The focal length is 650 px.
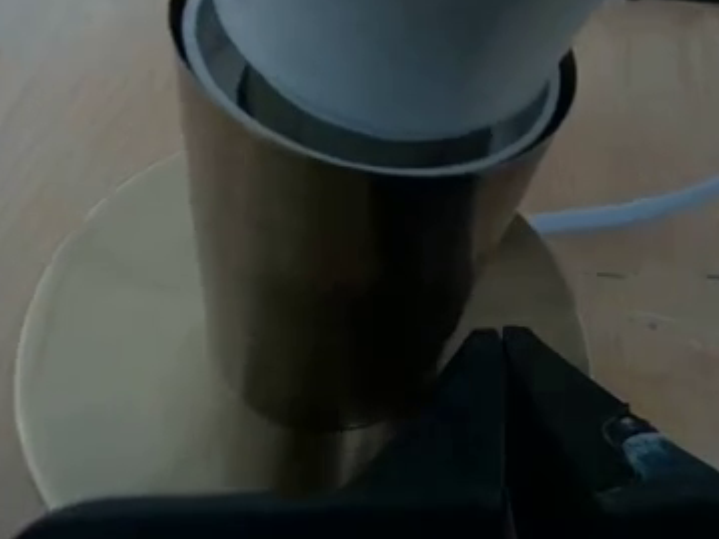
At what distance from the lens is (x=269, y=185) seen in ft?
0.225

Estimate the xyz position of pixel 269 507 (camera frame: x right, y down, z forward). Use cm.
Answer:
(-0.5, 1.3, 3.7)

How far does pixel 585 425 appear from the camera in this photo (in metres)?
0.069

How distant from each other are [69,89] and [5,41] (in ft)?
0.080

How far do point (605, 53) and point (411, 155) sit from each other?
16.5 cm

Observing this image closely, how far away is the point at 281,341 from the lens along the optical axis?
95mm

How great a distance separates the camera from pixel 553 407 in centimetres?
7.4

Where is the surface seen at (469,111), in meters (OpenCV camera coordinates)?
(0.011, -0.016, 0.063)

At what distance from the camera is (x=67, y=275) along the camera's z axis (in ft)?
0.426

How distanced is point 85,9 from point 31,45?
0.019 meters

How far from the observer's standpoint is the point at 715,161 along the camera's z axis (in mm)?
177

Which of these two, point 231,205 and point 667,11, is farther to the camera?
point 667,11

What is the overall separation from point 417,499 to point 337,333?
54 millimetres

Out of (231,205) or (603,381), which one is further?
(603,381)

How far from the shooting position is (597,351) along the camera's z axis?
0.445 ft

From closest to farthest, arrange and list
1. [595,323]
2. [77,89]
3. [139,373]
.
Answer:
[139,373], [595,323], [77,89]

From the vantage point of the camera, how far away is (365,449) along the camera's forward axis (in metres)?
0.115

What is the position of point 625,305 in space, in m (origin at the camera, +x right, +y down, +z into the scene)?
(0.061, 0.008, 0.144)

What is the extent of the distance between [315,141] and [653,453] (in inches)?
1.82

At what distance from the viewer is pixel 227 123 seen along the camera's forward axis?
6.5 cm

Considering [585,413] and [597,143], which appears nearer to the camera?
[585,413]

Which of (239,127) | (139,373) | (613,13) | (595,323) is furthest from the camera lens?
(613,13)

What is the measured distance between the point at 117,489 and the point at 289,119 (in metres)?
0.074
